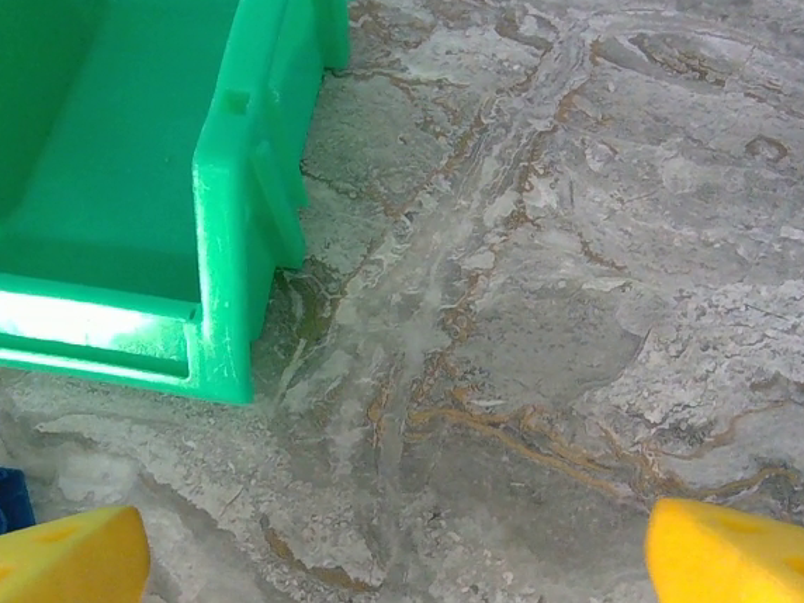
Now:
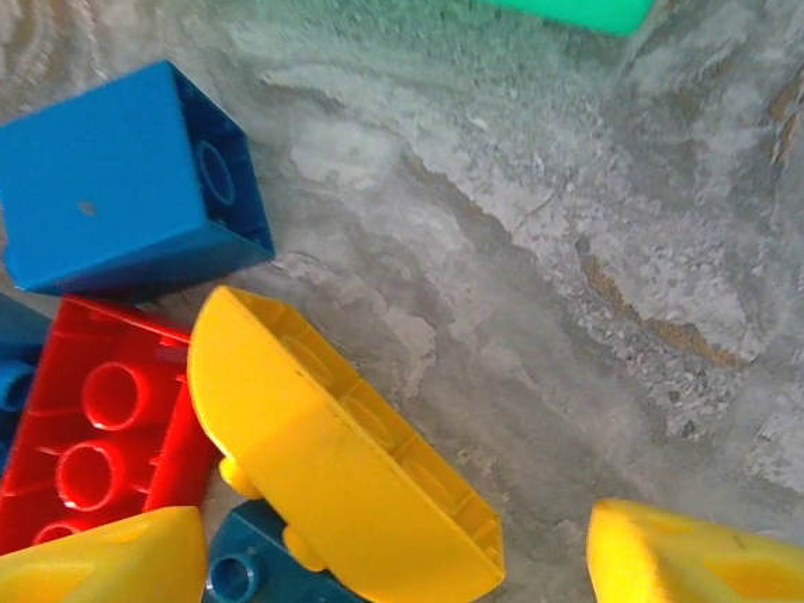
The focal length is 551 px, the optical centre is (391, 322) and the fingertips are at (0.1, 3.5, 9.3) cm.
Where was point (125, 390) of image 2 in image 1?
out of view
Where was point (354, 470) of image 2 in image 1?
out of view
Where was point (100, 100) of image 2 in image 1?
out of view
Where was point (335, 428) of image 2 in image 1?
out of view
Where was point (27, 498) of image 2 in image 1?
out of view
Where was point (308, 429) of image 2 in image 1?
out of view
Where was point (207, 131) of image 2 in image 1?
out of view
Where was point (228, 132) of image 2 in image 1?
[4, 479]
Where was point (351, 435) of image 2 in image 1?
out of view
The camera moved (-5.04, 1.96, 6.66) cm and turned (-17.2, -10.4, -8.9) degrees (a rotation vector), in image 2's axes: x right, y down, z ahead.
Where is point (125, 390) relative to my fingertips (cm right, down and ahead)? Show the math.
In image 1: out of view, so can't triangulate
Estimated depth ≈ 10.8 cm
Right of the camera = (x − centre x) × depth ÷ focal length = (125 − 391) × 10.8 ÷ 551 = -5.2 cm
Down from the camera = (y − centre y) × depth ÷ focal length = (390 − 322) × 10.8 ÷ 551 = 1.3 cm
From the fingertips = (right, down, depth) − fingertips = (-5.2, 1.3, 10.8) − (0.1, 3.5, 9.3) = (-5.3, -2.2, 1.5) cm
Between the fingers? no
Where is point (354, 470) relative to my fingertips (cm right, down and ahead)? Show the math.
In image 1: out of view, so can't triangulate
Estimated depth ≈ 8.7 cm
Right of the camera = (x − centre x) × depth ÷ focal length = (354 − 391) × 8.7 ÷ 551 = -0.6 cm
Down from the camera = (y − centre y) × depth ÷ focal length = (470 − 322) × 8.7 ÷ 551 = 2.3 cm
From the fingertips = (right, down, depth) − fingertips = (-0.6, 2.3, 8.7) − (0.1, 3.5, 9.3) = (-0.7, -1.2, -0.6) cm
Between the fingers? maybe
